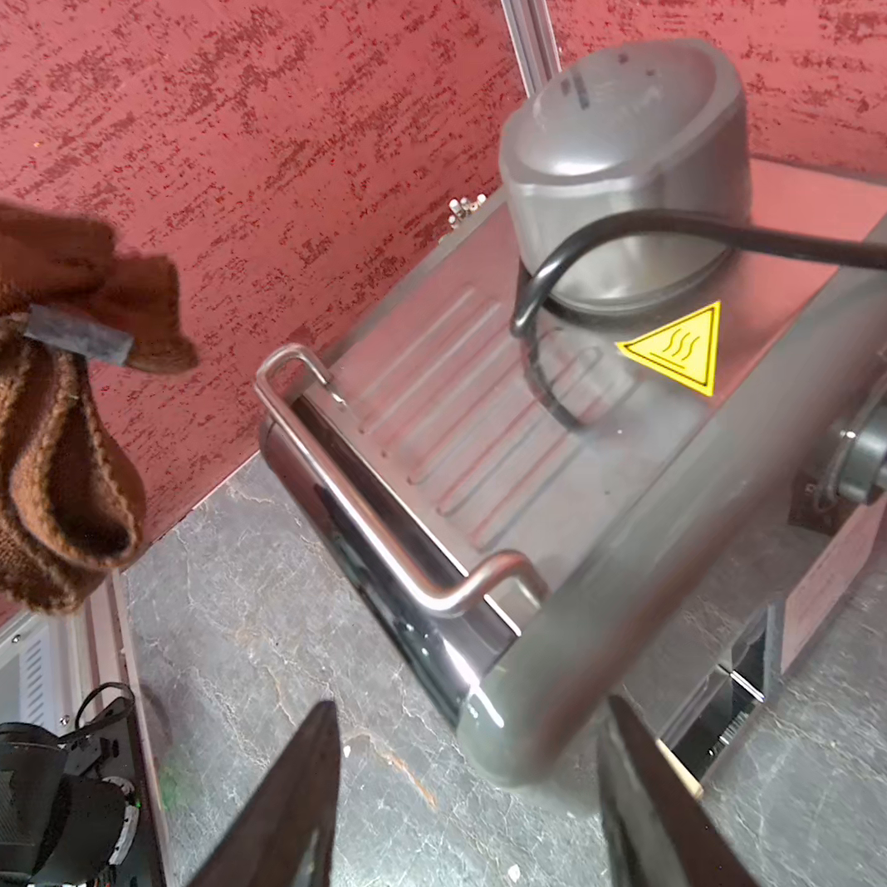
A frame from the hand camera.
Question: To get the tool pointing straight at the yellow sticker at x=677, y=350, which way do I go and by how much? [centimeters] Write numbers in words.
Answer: Six centimetres right and three centimetres up

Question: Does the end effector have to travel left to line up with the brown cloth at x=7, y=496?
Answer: Yes

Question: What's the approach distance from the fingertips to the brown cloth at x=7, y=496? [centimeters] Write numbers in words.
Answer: Six centimetres

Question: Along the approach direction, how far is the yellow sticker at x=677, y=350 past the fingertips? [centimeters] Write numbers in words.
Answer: Nine centimetres

